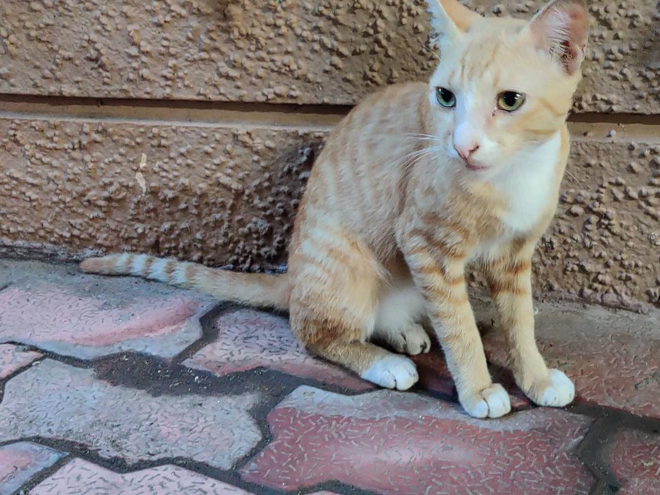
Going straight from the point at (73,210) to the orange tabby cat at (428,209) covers 38.7 centimetres.
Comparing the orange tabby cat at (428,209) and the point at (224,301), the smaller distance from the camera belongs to the orange tabby cat at (428,209).
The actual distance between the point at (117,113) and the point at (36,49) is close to 8.2 centimetres.
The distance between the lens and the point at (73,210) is 81.1 centimetres.
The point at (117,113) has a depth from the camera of 78.0 centimetres.
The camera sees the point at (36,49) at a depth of 76.7 centimetres.
